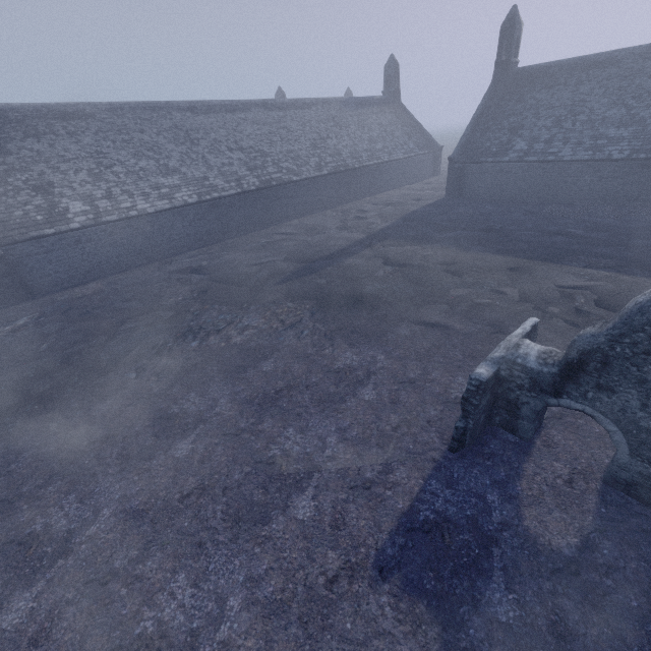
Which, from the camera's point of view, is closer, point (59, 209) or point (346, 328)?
point (346, 328)

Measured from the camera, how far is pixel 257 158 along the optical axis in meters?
25.9

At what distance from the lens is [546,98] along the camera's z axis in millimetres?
24859

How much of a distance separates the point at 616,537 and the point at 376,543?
3861 mm

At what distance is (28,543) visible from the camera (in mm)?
6062

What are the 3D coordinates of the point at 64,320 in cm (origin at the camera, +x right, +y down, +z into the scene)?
(-1148, -20, 1432)

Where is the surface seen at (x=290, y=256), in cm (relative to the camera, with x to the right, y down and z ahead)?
(-205, -401, 1900)

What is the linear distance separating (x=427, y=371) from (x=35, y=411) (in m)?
11.2

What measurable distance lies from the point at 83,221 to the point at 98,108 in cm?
954

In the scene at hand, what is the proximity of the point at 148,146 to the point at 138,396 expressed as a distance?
64.7 ft

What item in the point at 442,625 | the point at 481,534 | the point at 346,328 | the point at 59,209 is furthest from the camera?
the point at 59,209

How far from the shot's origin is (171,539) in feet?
19.3

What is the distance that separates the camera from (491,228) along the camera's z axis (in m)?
20.1

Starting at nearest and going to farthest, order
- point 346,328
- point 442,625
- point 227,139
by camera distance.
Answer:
point 442,625 → point 346,328 → point 227,139

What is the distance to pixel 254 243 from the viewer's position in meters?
22.1

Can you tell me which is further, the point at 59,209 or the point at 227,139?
the point at 227,139

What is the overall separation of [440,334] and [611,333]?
5710 millimetres

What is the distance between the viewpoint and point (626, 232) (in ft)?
56.7

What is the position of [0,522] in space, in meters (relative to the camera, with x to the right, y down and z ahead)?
(-6.47, 3.92, 6.48)

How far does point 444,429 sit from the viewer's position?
7.41 meters

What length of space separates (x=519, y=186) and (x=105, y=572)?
31.1 m

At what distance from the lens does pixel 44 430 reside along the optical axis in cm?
857

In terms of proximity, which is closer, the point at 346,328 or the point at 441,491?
the point at 441,491
